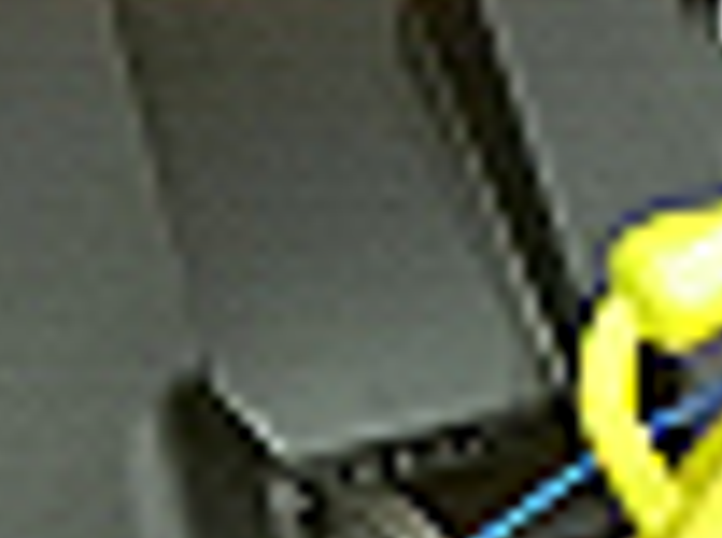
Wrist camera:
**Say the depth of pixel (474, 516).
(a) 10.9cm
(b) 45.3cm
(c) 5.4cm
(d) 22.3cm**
(b) 45.3cm

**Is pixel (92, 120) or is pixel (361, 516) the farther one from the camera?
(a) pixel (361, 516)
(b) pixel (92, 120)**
(b) pixel (92, 120)

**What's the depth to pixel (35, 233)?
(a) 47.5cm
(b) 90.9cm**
(a) 47.5cm

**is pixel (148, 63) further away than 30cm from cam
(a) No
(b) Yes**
(b) Yes

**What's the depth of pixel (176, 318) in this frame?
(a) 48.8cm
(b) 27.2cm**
(a) 48.8cm

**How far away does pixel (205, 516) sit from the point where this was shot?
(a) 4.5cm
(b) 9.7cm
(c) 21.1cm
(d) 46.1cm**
(d) 46.1cm

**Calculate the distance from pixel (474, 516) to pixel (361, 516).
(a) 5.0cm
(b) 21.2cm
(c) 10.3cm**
(a) 5.0cm

